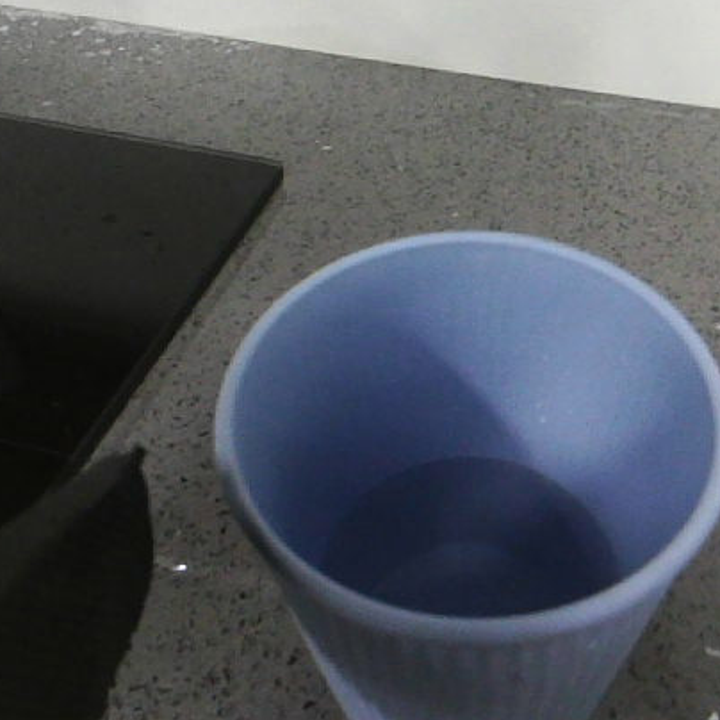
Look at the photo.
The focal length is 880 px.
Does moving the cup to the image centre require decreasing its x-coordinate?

yes

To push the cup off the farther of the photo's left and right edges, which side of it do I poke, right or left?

right

